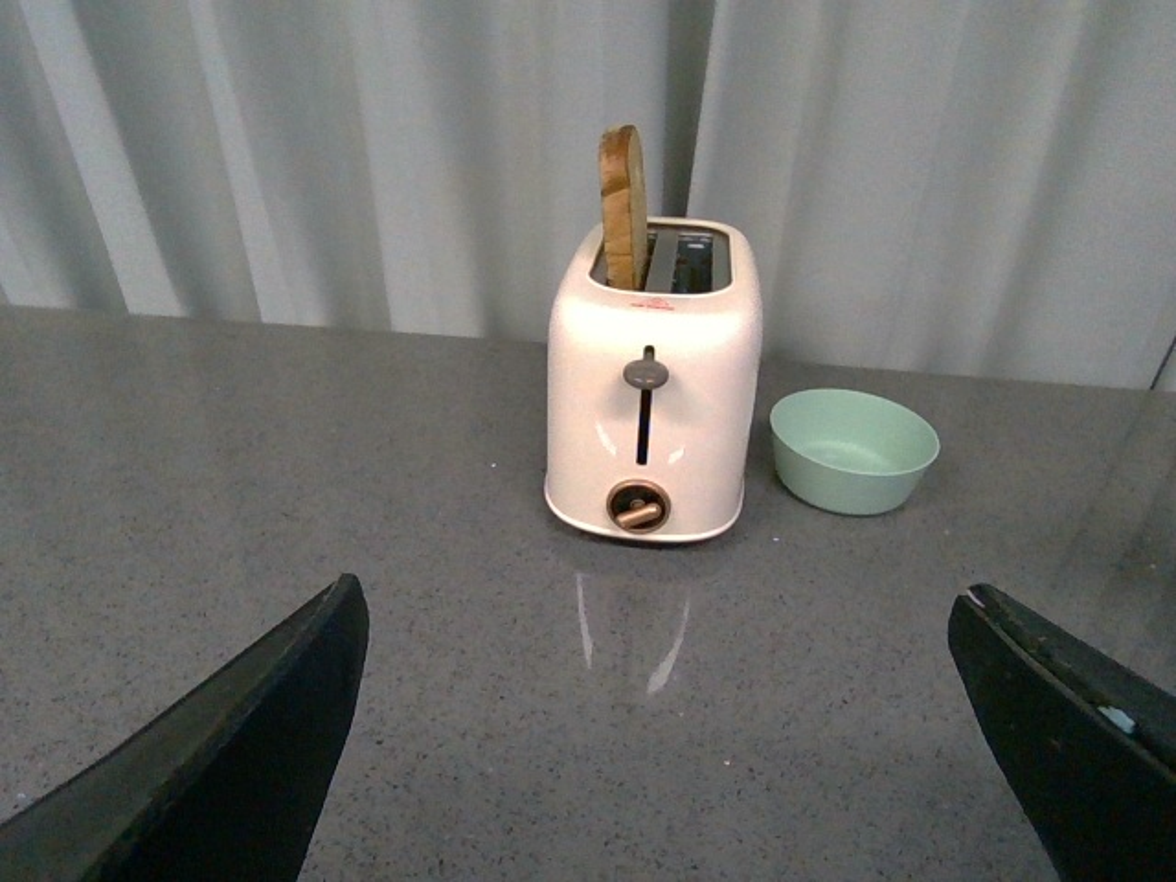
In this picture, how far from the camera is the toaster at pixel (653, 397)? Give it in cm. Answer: Approximately 41.1 centimetres.
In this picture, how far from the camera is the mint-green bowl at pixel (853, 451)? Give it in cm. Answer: Approximately 58.9 centimetres.
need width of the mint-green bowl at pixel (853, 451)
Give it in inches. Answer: Approximately 4.5 inches.
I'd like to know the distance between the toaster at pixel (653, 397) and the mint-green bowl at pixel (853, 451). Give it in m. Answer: Approximately 0.252 metres.
